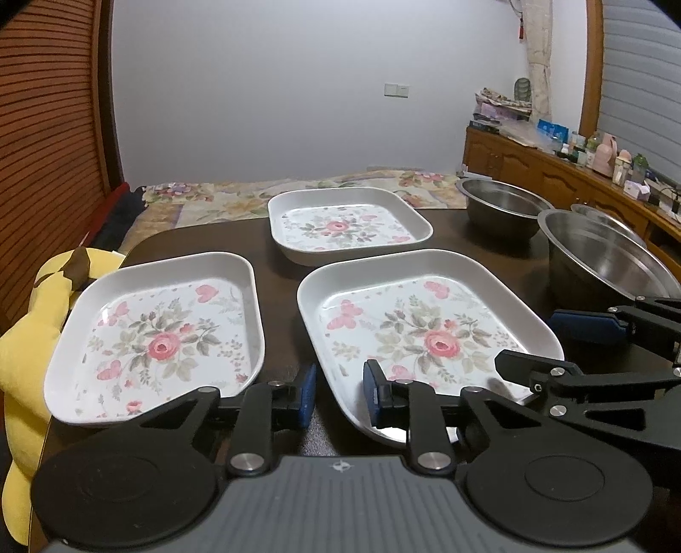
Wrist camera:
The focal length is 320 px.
(1) Out of point column 420, row 102 and the dark counter located at column 204, row 238, which one is the farther away?
[A] the dark counter located at column 204, row 238 [B] point column 420, row 102
Solution: [B]
(2) For this image, determine the depth of point column 176, row 390.
[A] 0.055 meters [B] 0.091 meters [C] 0.256 meters [D] 0.153 meters
Solution: [D]
(3) Could you estimate how far point column 217, row 201 is from the camera?
[A] 1.062 meters [B] 1.982 meters
Solution: [A]
(4) From where this photo was taken, how far away is point column 159, row 345?
[A] 0.085 meters [B] 0.178 meters
Solution: [B]
(5) Work out whether point column 341, row 102 or point column 506, row 487 is the more distant one.
[A] point column 341, row 102 [B] point column 506, row 487
Solution: [A]
(6) What's the distance from my viewpoint to point column 474, row 124?
[A] 0.844 meters [B] 1.853 meters
Solution: [B]
